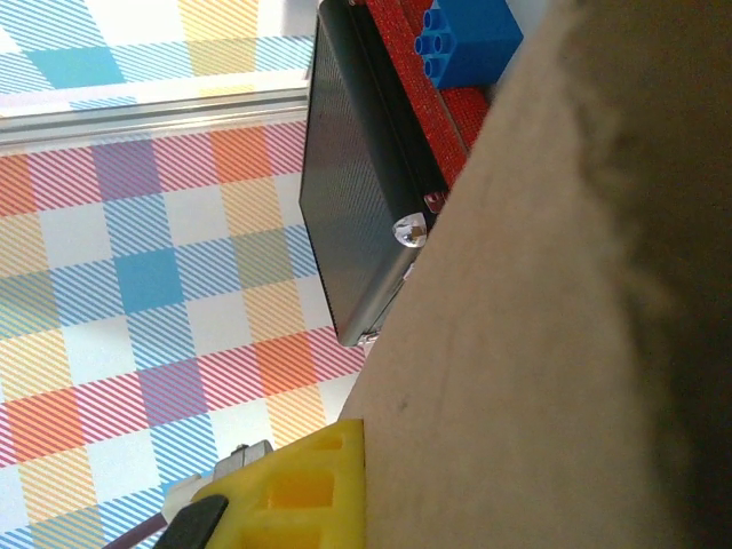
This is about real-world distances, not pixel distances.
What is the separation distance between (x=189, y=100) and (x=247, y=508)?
741 millimetres

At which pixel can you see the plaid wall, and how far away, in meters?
(137, 286), 0.679 meters

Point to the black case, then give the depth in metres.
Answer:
(355, 206), 0.337 metres

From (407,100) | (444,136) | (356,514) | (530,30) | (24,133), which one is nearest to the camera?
(356,514)

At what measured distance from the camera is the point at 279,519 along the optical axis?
0.191 ft

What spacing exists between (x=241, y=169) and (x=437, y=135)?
0.542m

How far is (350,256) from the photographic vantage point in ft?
1.251

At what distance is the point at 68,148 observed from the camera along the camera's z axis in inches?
26.34

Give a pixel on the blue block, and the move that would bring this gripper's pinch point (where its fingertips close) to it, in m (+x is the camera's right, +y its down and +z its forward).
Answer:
(469, 40), offset (0.051, -0.150, 0.124)

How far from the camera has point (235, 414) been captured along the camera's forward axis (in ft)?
2.294

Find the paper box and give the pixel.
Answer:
[549, 343]

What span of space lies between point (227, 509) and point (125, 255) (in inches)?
27.85

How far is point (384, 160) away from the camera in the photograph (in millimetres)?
271

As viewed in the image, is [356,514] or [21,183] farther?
[21,183]

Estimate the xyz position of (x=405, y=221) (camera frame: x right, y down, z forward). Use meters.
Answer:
(0.026, -0.032, 0.259)

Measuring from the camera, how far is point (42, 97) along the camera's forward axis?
0.598 meters

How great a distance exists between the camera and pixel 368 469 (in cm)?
7.4

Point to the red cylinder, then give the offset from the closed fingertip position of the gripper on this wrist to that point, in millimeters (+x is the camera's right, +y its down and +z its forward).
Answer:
(412, 69), offset (29, -156, 170)

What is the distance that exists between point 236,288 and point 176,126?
27.1 cm

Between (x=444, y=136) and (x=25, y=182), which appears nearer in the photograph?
(x=444, y=136)

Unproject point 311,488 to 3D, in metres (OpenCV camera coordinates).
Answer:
(-0.008, 0.034, 0.071)

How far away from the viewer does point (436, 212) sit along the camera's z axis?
26.0 cm
